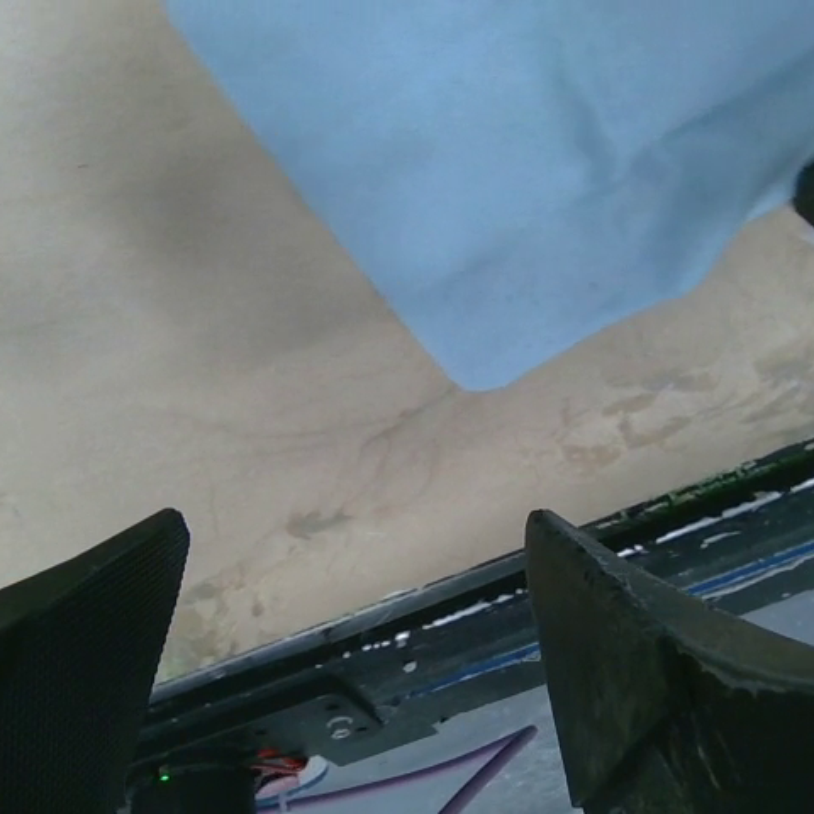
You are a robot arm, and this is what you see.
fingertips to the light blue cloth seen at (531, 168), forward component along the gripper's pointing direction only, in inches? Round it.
3 in.
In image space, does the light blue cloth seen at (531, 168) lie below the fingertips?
No.
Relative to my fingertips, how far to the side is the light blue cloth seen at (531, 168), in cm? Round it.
4 cm right.
